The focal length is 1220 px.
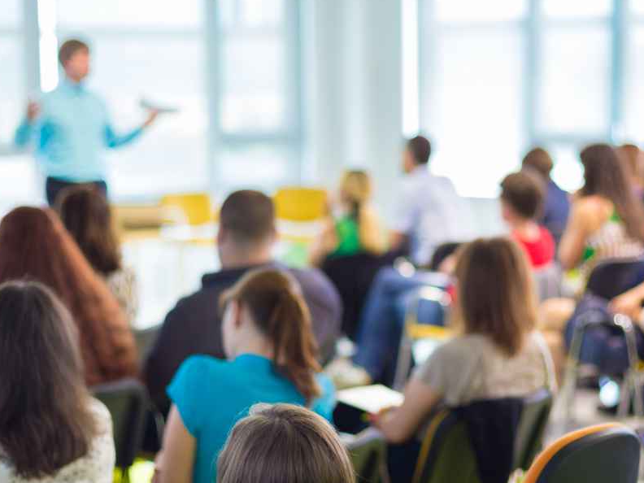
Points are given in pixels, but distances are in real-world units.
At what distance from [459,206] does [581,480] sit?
5194 millimetres

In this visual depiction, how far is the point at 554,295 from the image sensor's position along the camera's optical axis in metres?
6.16

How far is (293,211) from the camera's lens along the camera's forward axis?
33.1 feet

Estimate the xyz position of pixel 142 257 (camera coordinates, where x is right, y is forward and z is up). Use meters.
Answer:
(-1.47, 9.99, -0.13)

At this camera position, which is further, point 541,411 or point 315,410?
point 541,411

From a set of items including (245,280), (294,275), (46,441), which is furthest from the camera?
(294,275)

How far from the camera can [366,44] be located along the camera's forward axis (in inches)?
437

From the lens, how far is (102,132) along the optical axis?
7562mm

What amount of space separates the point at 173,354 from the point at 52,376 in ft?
4.98

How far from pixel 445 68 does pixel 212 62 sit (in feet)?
7.20

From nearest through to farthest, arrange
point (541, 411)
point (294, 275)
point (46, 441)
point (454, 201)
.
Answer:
point (46, 441) → point (541, 411) → point (294, 275) → point (454, 201)

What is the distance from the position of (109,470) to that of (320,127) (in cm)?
863

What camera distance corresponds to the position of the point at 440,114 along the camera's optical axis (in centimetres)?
1133

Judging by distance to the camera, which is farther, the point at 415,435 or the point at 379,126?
the point at 379,126

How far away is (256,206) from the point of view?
14.1 ft

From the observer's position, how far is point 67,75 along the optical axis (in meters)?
7.33

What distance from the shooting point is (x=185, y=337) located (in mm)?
3984

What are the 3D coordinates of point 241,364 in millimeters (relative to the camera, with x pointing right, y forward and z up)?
(-189, 2863, -291)

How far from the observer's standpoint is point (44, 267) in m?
3.83

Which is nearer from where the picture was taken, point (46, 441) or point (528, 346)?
point (46, 441)

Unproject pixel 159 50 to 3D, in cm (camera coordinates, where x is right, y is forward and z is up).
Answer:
(-136, 1020, 160)

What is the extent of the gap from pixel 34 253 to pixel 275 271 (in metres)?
1.20

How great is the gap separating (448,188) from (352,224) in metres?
1.01
